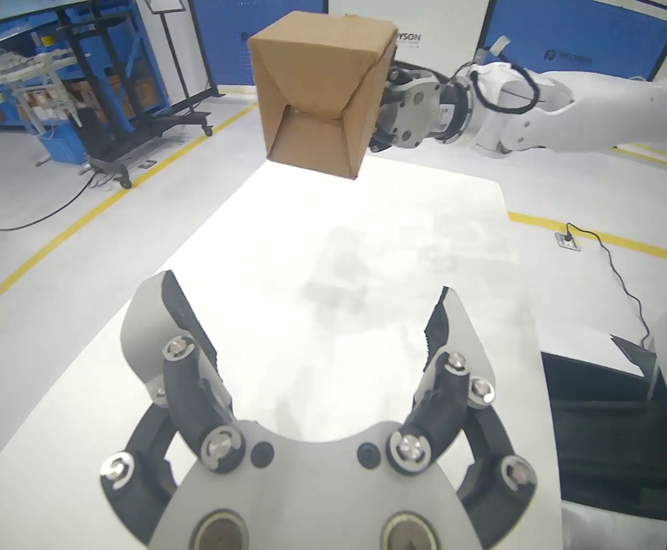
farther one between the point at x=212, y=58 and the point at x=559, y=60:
The point at x=212, y=58.
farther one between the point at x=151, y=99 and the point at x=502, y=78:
The point at x=151, y=99.
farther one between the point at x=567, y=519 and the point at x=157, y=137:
The point at x=157, y=137.
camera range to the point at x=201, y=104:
9.7 ft.
